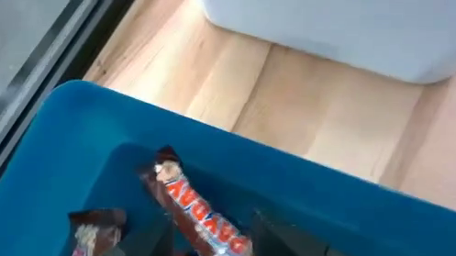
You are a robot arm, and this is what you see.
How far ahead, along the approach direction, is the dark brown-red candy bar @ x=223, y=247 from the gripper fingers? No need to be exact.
The dark brown-red candy bar @ x=223, y=247: 3 cm.

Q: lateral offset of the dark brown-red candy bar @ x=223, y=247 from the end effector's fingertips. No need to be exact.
Something like 1 cm right.

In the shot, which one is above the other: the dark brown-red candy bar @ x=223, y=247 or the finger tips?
In the shot, the finger tips are above the dark brown-red candy bar @ x=223, y=247.

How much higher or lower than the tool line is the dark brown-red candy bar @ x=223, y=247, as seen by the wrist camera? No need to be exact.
Go 4 cm down.

